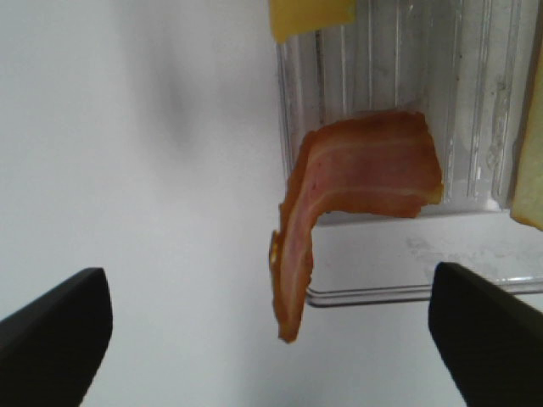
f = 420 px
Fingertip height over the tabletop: 8.4 centimeters
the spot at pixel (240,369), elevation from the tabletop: 0.0 centimeters
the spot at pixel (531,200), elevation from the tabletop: 1.6 centimeters
